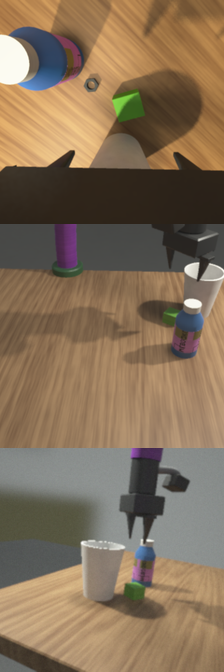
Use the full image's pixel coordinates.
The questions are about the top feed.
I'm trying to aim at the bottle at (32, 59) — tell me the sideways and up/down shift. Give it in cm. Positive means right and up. (-6, +6)
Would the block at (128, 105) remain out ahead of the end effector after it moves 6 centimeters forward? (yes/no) Yes
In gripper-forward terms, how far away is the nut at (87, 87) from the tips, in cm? 11
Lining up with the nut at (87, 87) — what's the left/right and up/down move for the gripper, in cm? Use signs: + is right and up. (-5, +3)
